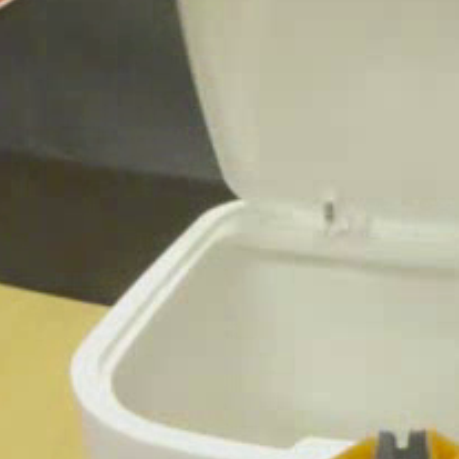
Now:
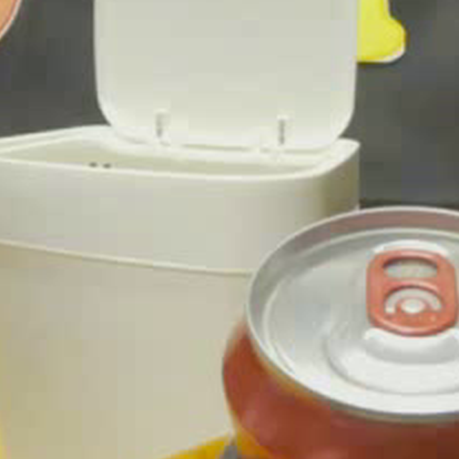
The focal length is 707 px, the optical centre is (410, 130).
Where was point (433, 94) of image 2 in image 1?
out of view
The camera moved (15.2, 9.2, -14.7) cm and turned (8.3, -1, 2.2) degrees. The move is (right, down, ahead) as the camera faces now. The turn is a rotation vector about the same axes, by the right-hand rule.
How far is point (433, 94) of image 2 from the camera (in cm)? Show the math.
Same point in image 1: out of view, so can't triangulate
Estimated depth: about 80.5 cm
